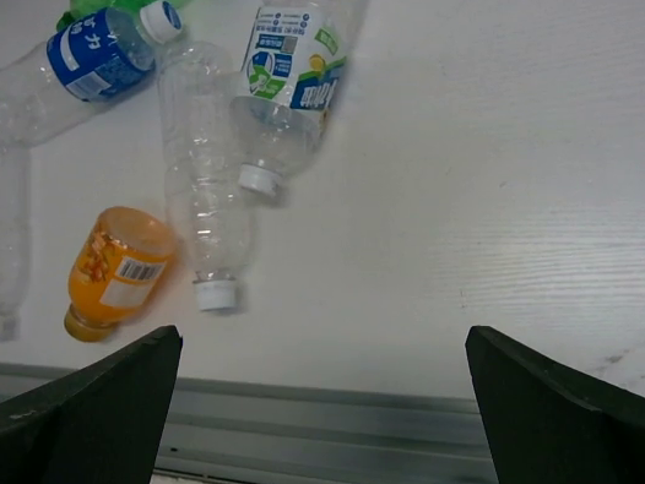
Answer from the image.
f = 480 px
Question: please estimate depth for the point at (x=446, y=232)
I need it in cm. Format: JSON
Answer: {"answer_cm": 34}

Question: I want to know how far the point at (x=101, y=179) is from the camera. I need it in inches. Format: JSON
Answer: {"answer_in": 18}

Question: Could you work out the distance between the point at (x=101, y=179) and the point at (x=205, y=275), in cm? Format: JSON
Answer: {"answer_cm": 17}

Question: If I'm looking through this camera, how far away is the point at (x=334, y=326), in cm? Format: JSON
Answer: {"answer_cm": 36}

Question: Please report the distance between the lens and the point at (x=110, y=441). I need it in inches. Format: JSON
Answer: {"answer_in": 4}

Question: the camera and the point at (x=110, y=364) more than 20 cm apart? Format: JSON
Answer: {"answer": false}

